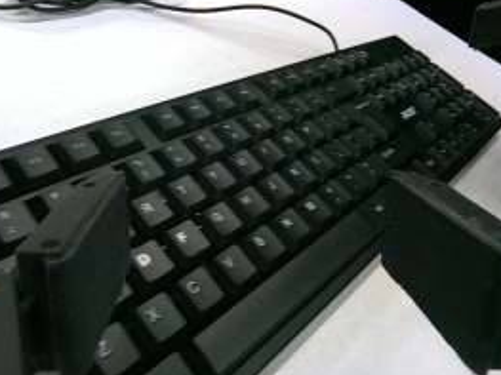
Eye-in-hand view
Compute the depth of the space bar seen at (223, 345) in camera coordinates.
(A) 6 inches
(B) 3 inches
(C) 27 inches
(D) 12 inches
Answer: (A) 6 inches
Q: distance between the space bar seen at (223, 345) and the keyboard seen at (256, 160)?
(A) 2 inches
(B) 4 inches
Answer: (B) 4 inches
